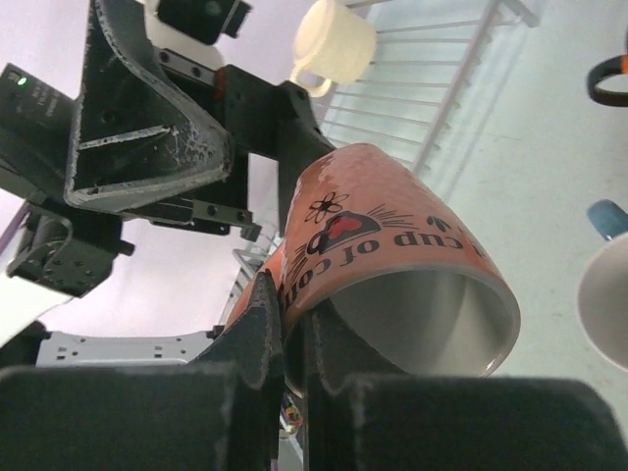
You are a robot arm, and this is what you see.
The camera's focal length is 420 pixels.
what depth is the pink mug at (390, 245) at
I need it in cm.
roughly 10.6 centimetres
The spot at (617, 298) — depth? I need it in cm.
roughly 26.0 centimetres
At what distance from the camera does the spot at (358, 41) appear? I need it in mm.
roughly 580 millimetres
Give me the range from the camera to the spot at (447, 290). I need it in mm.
roughly 146 millimetres
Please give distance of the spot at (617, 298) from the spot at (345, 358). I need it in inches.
roughly 10.0 inches
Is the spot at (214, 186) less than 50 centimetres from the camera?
yep
